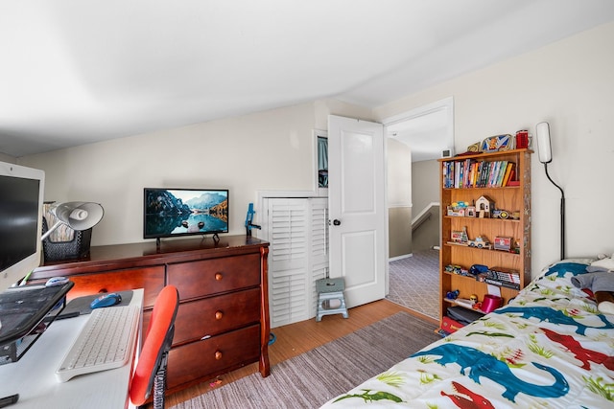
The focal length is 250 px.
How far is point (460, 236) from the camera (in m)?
2.248
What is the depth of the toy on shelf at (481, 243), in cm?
206.8
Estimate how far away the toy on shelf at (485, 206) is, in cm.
204.5
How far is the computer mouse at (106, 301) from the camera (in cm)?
108.6
